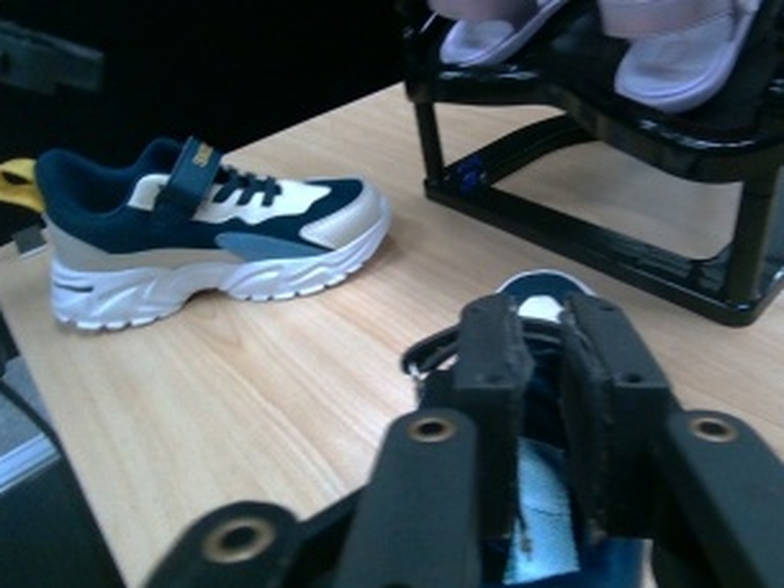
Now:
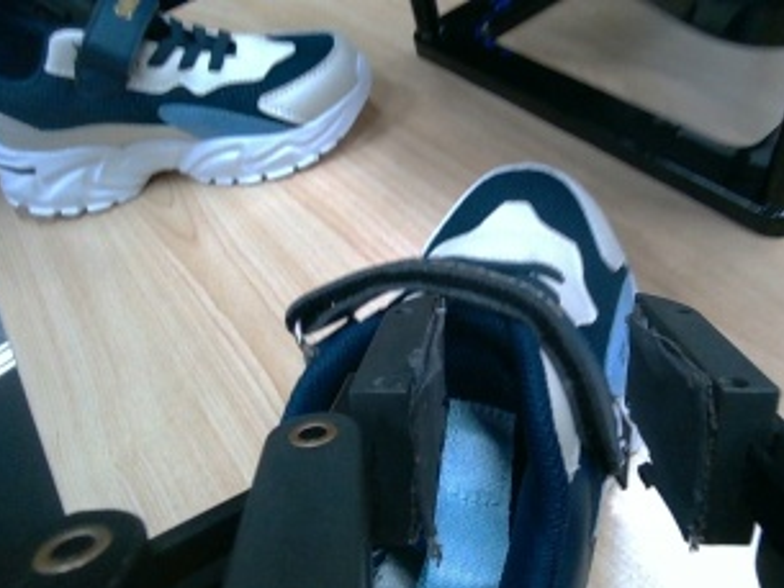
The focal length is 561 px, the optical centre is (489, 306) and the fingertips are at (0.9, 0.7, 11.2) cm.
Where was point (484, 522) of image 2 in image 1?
[554, 527]
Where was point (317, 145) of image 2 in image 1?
[345, 266]
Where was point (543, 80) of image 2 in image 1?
[537, 214]
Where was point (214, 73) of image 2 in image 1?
[266, 207]
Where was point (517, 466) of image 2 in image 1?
[570, 487]
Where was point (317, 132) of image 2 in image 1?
[347, 255]
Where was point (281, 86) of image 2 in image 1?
[320, 218]
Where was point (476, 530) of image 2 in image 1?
[549, 533]
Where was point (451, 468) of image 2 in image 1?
[522, 487]
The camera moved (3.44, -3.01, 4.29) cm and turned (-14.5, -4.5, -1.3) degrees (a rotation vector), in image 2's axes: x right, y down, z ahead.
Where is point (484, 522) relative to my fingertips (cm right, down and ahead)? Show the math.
Match in image 1: (554, 527)
Lens distortion: small
Corrected for the turn = (554, 527) rotated by (14.5, 4.5, 1.3) degrees = (591, 378)
Shift in y = 378 - 522 = -144 px
Pixels from centre = 378 - 306 = 72 px
Depth = (focal length × move down - pixels from centre × move ahead) / shift = (561 × (-3.01) - 72 × 4.29) / (-144) = (-1688.61 - 308.88) / (-144) = -1997.49 / (-144) = 13.9 cm
Right of the camera = (x - centre x) × depth / focal length = (484 - 489) × 13.9 / 561 = -0.1 cm
Down from the camera = (y - centre y) × depth / focal length = (522 - 306) × 13.9 / 561 = 5.4 cm
From the fingertips = (right, down, depth) - fingertips = (-0.1, 5.4, 13.9) - (0.9, 0.7, 11.2) = (-1.0, 4.7, 2.7) cm
Between the fingers? no
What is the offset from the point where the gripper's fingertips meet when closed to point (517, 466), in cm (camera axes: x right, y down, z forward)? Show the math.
Match in image 1: (570, 487)
Lens distortion: small
Corrected for the turn = (570, 487) rotated by (14.5, 4.5, 1.3) degrees = (608, 343)
Shift in y = 343 - 466 = -123 px
Pixels from centre = 343 - 306 = 37 px
Depth = (focal length × move down - pixels from centre × move ahead) / shift = (561 × (-3.01) - 37 × 4.29) / (-123) = (-1688.61 - 158.73) / (-123) = -1847.34 / (-123) = 15.0 cm
Right of the camera = (x - centre x) × depth / focal length = (517 - 489) × 15.0 / 561 = 0.7 cm
Down from the camera = (y - centre y) × depth / focal length = (466 - 306) × 15.0 / 561 = 4.3 cm
From the fingertips = (right, down, depth) - fingertips = (0.7, 4.3, 15.0) - (0.9, 0.7, 11.2) = (-0.2, 3.6, 3.8) cm
Between the fingers? no
